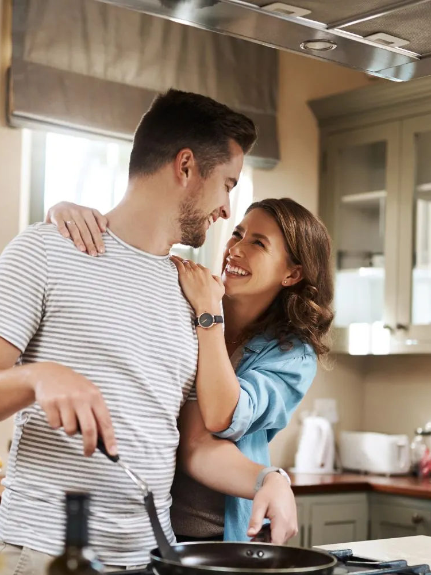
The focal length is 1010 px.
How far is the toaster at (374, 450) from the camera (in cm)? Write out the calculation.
Edges: (338, 451), (409, 455)
True size ≈ 29.5 cm
Apparent size = √((409 − 338)² + (455 − 451)²) = 71 px
Distance from the camera = focal length × true size ÷ apparent size = 1010 × 29.5 ÷ 71 = 419.6 cm
